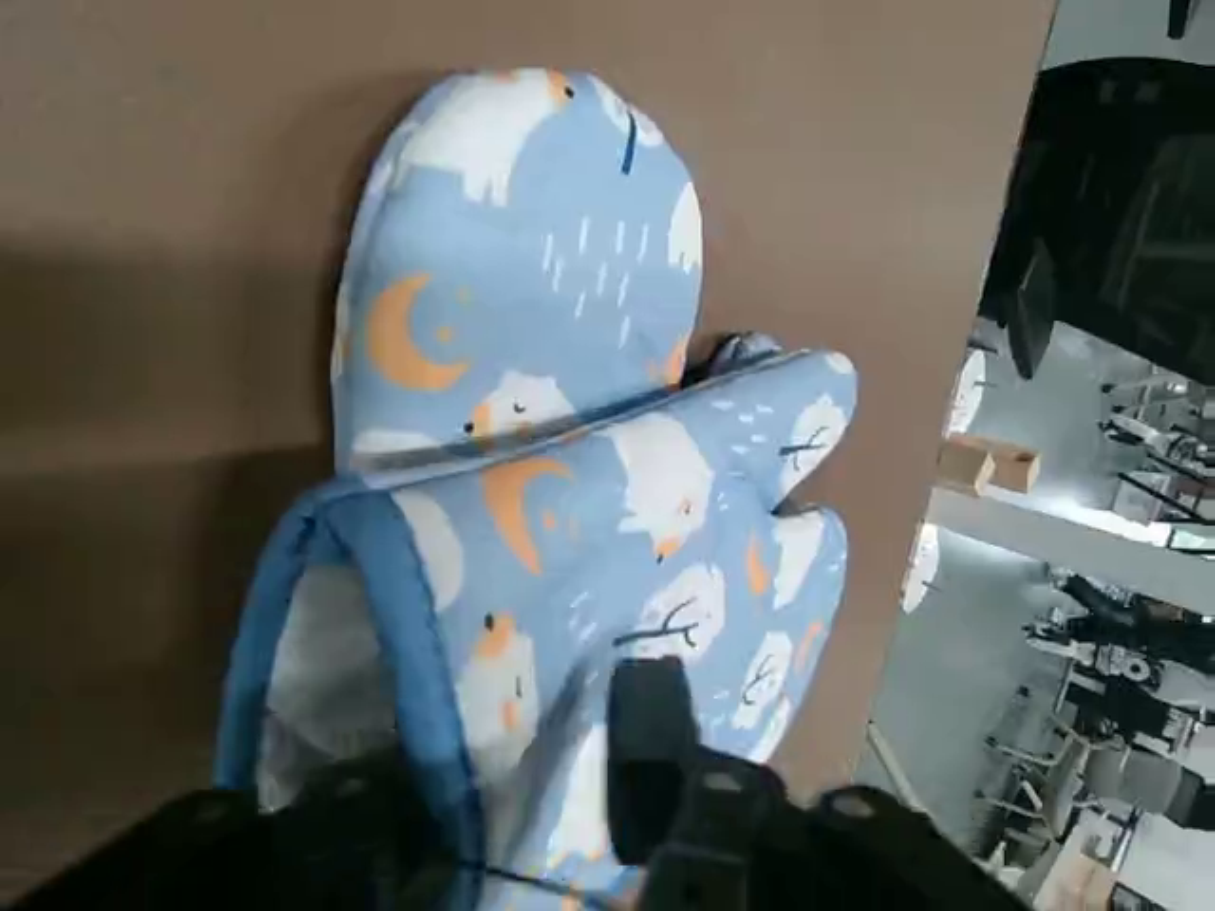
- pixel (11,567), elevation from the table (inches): 0.0
